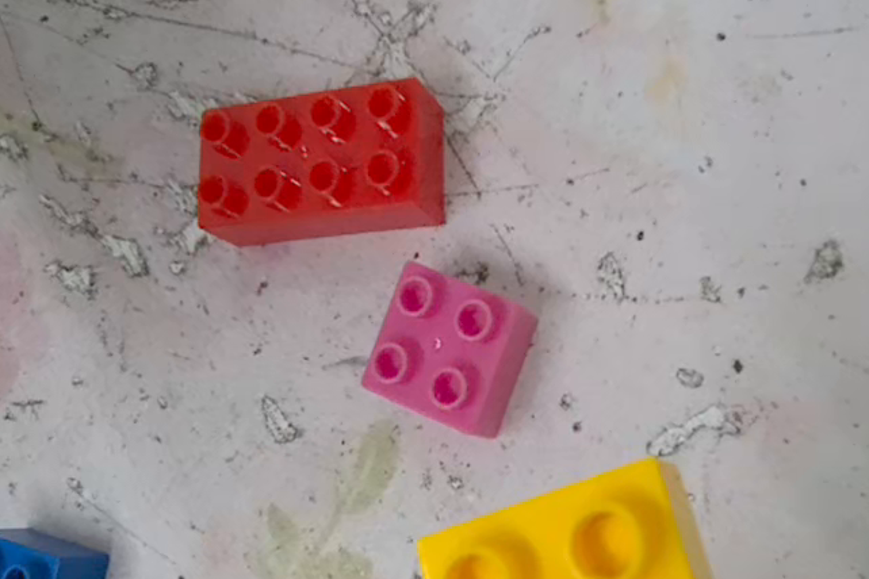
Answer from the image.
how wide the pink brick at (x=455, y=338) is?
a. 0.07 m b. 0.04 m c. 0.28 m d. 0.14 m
b
